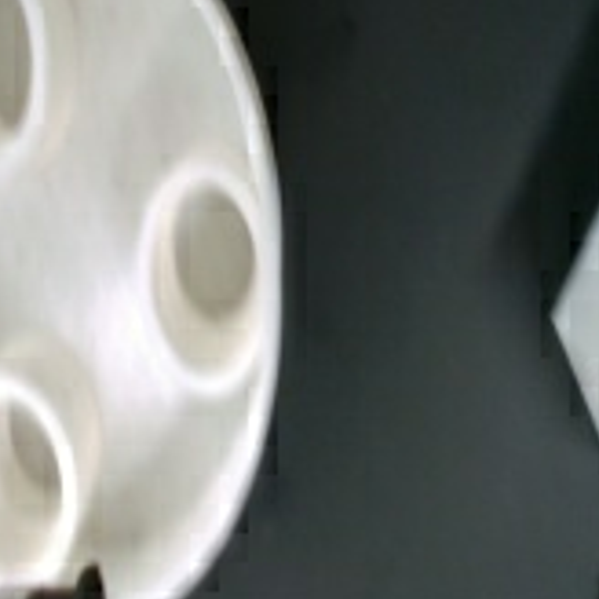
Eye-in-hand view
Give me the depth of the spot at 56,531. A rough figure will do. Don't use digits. One hundred fifty-two millimetres
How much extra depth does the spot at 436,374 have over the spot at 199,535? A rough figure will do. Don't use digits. Twenty-nine millimetres
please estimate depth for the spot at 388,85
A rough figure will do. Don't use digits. One hundred sixty-five millimetres
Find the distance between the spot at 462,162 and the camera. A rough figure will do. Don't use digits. One hundred sixty-eight millimetres
